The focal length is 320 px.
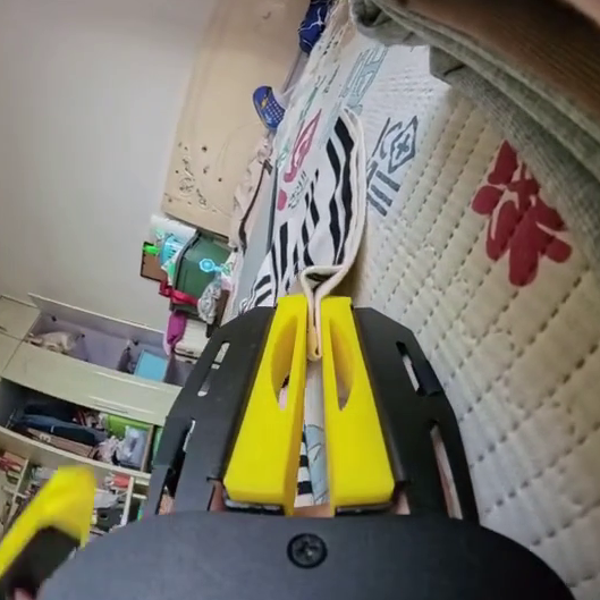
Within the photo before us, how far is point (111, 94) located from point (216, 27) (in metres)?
1.173

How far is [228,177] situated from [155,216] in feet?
3.143

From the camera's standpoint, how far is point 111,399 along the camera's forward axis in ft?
11.305

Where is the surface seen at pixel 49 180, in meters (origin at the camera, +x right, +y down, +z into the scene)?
(-2.834, -1.345, 2.834)

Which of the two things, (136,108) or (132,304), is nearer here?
(136,108)

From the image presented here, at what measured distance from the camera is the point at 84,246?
11.025 ft

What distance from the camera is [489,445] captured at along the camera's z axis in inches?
5.78

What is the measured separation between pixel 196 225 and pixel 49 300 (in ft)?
8.375

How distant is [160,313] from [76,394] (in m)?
1.496

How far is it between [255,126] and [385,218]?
2.780 m

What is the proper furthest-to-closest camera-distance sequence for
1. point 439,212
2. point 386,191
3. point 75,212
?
1. point 75,212
2. point 386,191
3. point 439,212

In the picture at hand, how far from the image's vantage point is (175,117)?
8.597 ft

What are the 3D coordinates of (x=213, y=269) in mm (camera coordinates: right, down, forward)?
(-789, -280, 2853)

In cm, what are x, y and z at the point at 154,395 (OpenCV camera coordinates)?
(-186.5, 120.3, 374.9)

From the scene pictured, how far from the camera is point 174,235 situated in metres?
3.205

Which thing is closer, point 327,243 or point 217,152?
point 327,243

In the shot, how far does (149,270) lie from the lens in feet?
11.701

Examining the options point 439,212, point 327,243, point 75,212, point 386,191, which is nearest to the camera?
point 439,212

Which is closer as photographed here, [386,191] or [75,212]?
[386,191]

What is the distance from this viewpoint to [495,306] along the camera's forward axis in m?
0.169

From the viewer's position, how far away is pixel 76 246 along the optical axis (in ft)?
11.005

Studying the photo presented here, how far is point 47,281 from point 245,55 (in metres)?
3.721

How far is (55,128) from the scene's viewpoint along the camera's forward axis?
2507mm
